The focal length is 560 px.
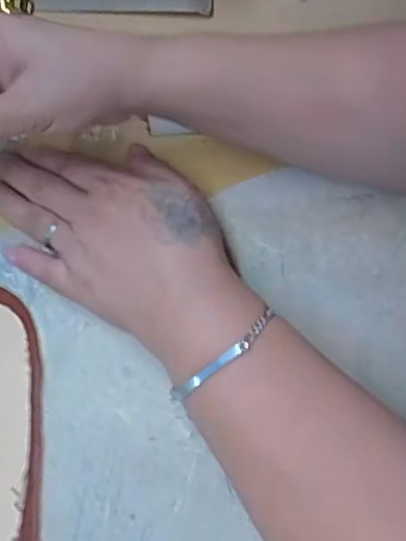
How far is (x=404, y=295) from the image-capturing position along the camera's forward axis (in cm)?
31.5

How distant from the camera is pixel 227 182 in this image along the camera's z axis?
333mm

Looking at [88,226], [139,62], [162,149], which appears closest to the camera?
[139,62]

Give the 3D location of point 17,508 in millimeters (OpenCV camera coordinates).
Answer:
(-85, 105, 277)

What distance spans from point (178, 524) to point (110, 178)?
169mm

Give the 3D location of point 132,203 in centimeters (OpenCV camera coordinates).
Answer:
(-3.6, -3.6, 28.5)

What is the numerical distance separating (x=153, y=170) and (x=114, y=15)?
0.143 m

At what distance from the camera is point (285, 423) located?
9.29 inches

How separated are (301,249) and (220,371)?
104 millimetres

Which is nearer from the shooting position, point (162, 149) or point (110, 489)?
point (110, 489)

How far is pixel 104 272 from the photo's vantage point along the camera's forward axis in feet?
0.926

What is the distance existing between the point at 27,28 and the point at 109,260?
0.117m

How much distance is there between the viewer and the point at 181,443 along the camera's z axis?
0.288m

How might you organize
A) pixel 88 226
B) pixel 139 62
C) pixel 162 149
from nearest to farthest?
pixel 139 62 < pixel 88 226 < pixel 162 149

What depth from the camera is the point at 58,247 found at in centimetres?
30.0

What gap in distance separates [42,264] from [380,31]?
0.728ft

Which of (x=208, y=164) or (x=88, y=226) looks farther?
(x=208, y=164)

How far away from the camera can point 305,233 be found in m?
0.325

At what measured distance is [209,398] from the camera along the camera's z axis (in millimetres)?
252

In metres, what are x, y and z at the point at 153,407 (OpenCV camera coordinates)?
(-0.024, 0.065, 0.293)

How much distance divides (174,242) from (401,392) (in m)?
0.141

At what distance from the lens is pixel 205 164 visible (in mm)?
335

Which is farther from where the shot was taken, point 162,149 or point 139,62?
point 162,149
